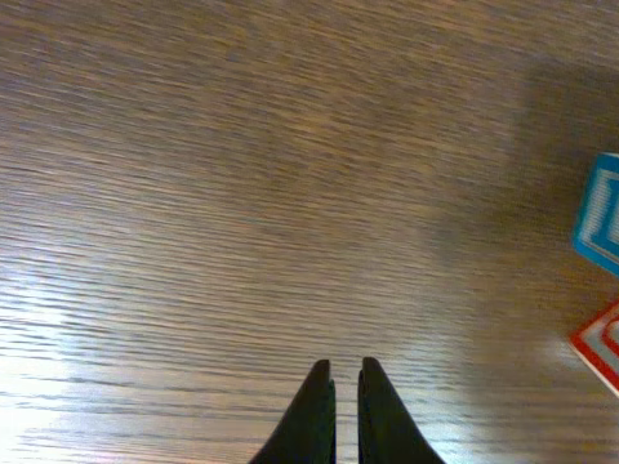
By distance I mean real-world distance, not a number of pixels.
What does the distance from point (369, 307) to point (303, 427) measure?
0.069 meters

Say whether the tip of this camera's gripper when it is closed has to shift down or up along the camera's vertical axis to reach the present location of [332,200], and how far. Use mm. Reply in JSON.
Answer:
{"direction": "up", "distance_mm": 43}

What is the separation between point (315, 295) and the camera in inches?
5.13

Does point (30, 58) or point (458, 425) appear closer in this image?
point (30, 58)

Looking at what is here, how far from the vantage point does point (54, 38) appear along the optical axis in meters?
0.109

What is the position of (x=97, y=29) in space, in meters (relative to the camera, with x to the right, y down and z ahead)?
(-0.052, -0.050, 0.108)

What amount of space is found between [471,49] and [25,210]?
0.129 metres

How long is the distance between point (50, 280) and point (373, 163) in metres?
0.101

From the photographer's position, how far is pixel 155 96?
113 mm

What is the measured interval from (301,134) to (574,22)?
7.8 centimetres

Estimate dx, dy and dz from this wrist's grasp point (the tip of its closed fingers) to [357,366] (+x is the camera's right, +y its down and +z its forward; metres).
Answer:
(0.008, 0.011, 0.044)

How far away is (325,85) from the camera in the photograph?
0.363 feet

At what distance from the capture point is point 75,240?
126mm

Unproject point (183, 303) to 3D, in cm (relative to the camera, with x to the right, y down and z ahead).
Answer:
(-3.8, 2.2, 13.2)

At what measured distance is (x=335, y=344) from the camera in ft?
0.445

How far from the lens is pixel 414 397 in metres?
0.142

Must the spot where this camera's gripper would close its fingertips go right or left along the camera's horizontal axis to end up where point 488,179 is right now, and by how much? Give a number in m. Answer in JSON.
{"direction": "right", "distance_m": 0.043}

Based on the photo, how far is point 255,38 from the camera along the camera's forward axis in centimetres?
10.7

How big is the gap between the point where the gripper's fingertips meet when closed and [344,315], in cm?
3.8

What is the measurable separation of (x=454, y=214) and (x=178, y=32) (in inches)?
3.49

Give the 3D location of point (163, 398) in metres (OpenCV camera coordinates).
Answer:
(-0.048, 0.055, 0.144)

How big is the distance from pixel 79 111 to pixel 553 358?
164 millimetres

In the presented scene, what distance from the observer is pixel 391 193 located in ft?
0.391

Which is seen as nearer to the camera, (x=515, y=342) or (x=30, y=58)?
(x=30, y=58)

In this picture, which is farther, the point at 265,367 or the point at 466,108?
the point at 265,367
